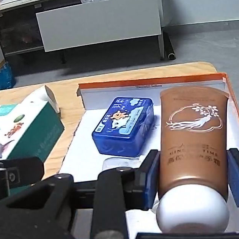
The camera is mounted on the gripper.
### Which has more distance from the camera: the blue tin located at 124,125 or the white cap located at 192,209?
The blue tin

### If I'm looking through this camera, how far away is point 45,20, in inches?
52 in

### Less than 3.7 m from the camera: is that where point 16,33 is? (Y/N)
Y

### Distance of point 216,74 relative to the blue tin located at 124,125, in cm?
16 cm

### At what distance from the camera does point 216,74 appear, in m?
0.39 m

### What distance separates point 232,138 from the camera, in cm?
33 cm

